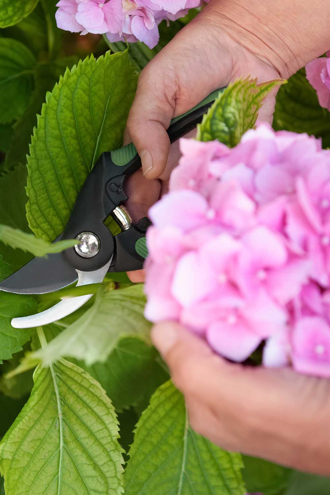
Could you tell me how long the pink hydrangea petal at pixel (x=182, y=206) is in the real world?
2.5cm.

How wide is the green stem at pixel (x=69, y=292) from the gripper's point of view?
0.6cm.

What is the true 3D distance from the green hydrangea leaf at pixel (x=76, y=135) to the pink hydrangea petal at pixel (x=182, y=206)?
16.1cm.

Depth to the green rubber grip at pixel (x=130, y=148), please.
43.6cm.

